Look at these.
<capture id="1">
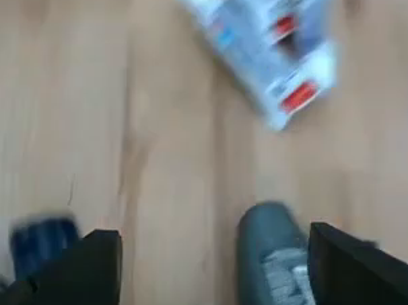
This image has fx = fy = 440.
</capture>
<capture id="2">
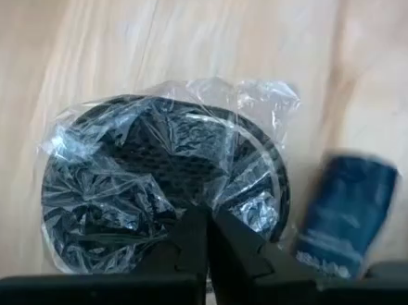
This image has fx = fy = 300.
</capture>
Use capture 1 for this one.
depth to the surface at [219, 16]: 251 mm
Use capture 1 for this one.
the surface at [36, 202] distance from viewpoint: 200 mm
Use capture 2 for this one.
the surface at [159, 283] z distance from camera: 35 mm
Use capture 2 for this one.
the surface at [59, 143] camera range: 123 mm
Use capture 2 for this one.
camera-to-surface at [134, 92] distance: 151 mm
